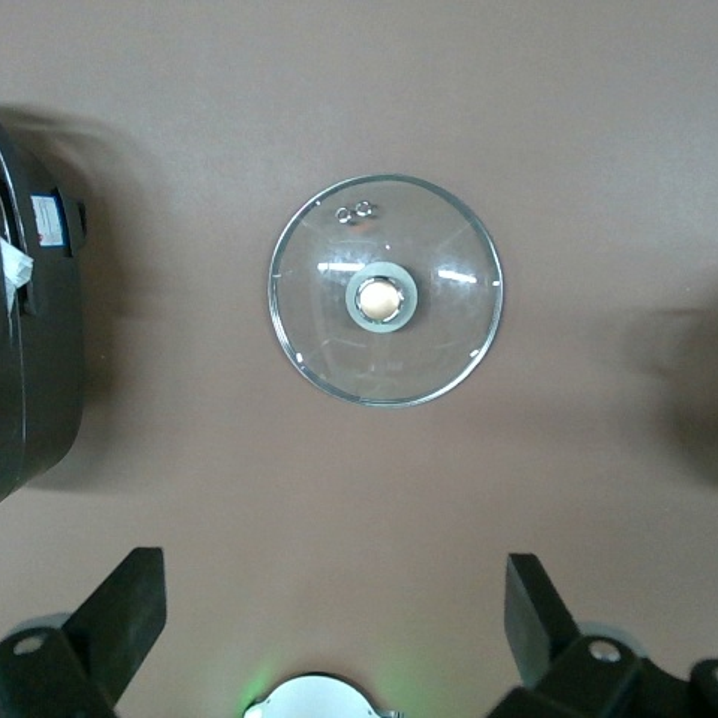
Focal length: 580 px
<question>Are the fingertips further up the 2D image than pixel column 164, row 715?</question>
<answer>Yes</answer>
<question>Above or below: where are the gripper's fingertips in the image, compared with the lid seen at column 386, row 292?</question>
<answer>Below</answer>
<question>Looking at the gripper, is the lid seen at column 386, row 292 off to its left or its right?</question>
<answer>Right</answer>
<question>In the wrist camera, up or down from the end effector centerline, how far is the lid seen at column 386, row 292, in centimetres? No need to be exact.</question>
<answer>Up 10 centimeters</answer>
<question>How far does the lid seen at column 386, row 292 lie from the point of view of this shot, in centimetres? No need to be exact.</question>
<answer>54 centimeters</answer>
